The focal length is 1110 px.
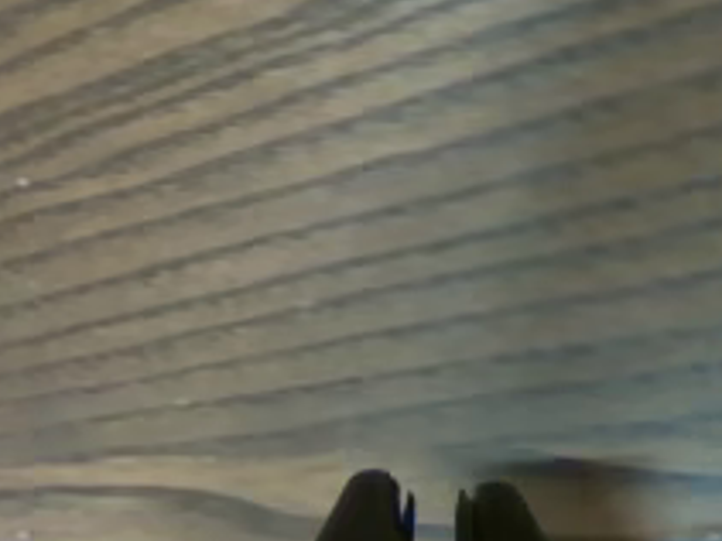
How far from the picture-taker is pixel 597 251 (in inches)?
6.91

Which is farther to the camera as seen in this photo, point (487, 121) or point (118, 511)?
point (118, 511)

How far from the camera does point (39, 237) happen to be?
0.216 m

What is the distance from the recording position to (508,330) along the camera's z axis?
0.184m

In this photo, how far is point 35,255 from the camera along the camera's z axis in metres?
0.217

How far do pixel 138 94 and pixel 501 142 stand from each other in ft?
0.222

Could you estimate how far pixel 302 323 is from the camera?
0.199m

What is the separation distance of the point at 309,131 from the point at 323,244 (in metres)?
0.020

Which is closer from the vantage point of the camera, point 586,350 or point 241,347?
point 586,350

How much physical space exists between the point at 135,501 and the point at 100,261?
0.046 meters

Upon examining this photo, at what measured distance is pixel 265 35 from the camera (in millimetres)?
189

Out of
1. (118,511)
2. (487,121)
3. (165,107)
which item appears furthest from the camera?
(118,511)

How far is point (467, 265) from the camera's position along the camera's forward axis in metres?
0.184

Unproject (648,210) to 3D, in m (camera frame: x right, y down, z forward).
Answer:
(0.045, -0.009, 0.171)

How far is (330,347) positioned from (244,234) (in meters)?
0.025

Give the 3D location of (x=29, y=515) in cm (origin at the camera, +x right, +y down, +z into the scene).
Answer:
(-6.4, 4.7, 23.2)

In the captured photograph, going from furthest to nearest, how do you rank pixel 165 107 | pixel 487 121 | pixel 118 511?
1. pixel 118 511
2. pixel 165 107
3. pixel 487 121

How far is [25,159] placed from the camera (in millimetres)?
214

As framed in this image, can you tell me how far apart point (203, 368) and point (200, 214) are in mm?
29

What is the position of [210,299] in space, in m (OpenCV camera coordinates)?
(-0.026, 0.005, 0.205)

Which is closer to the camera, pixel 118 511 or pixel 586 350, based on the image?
pixel 586 350

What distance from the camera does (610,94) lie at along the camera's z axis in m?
0.168
